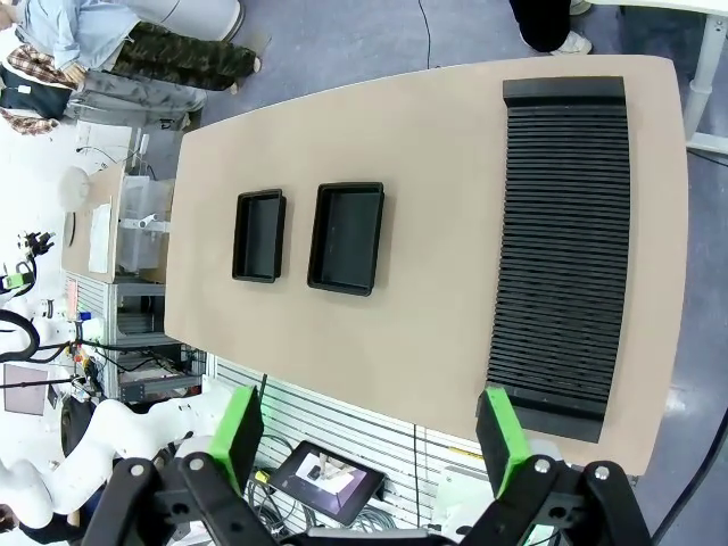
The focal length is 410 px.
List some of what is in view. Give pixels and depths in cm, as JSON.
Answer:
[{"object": "rack", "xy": [560, 239], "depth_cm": 50.2}, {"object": "trays", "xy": [259, 236], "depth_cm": 86.0}]

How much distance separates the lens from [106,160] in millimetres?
3000

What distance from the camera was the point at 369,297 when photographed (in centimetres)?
69.9

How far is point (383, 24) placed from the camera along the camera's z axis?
5.599 ft

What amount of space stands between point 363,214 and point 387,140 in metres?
0.14

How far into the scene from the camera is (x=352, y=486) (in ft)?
2.68

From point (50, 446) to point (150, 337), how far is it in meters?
1.68

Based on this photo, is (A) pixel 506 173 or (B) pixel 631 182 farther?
(A) pixel 506 173

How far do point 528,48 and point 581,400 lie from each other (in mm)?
1430

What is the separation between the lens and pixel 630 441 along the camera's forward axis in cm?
44.7

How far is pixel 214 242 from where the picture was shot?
95.9 cm

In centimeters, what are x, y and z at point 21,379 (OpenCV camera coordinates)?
(-232.8, 64.4, 200.9)

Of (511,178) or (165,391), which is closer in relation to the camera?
(511,178)

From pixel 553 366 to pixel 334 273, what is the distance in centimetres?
41.0

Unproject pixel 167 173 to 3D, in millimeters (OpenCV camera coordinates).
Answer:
(-1595, -907, 2981)

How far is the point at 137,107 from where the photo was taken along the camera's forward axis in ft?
7.28

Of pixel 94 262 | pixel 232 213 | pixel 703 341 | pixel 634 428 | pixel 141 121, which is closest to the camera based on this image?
pixel 634 428

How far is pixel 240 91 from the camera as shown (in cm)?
231.3
